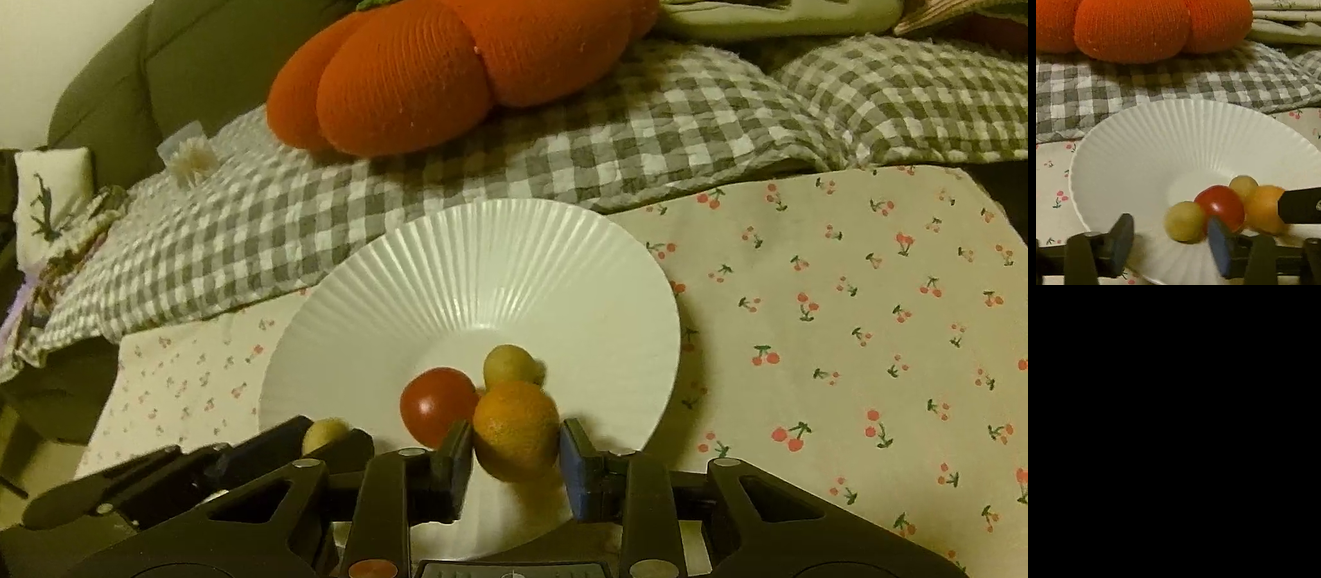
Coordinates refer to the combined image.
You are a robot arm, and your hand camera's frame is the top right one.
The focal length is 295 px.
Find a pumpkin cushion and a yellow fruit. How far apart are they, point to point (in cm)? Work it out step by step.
Pumpkin cushion: pixel (1131, 13), depth ≈ 27.2 cm
Yellow fruit: pixel (1185, 222), depth ≈ 18.4 cm
Difference in the image plane ≈ 19.1 cm
Depth difference = 27.2 − 18.4 = 8.8 cm
Total distance = √(difference in the image plane² + depth difference²) = √(19.1² + 8.8²) = 21.0 cm
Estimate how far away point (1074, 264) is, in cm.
8.0
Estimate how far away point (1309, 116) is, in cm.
33.0
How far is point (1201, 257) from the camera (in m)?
0.174
